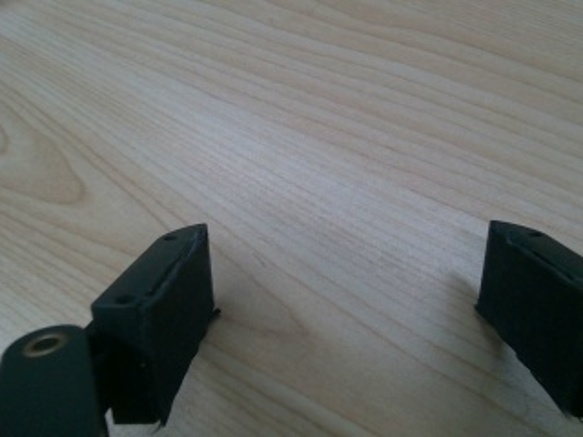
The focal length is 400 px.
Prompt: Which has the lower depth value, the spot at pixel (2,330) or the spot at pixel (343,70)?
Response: the spot at pixel (2,330)

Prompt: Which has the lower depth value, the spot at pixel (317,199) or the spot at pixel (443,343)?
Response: the spot at pixel (443,343)

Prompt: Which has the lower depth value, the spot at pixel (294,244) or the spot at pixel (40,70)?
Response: the spot at pixel (294,244)

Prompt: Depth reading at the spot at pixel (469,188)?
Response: 12cm

